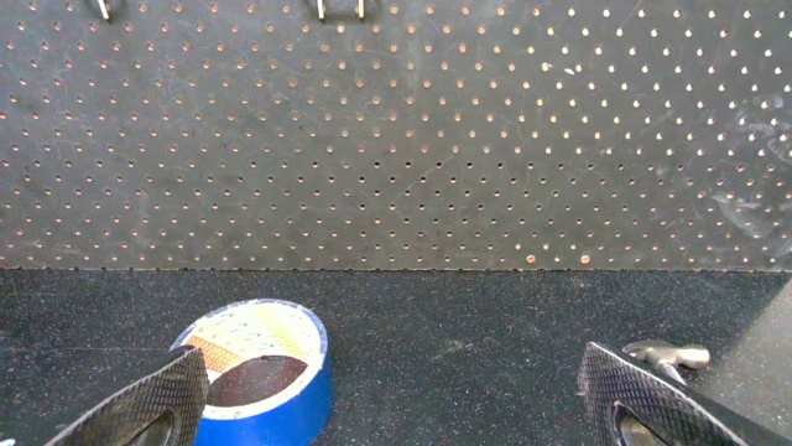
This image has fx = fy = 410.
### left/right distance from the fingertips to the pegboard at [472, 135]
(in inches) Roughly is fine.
2 in right.

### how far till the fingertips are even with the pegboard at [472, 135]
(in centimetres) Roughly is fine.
The pegboard at [472, 135]: 25 cm.

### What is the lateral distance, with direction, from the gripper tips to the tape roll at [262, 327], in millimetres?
For the tape roll at [262, 327]: 93 mm left.

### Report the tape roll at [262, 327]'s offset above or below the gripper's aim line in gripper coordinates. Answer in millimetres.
Move 119 mm down.

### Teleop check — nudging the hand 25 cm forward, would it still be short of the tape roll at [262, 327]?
no

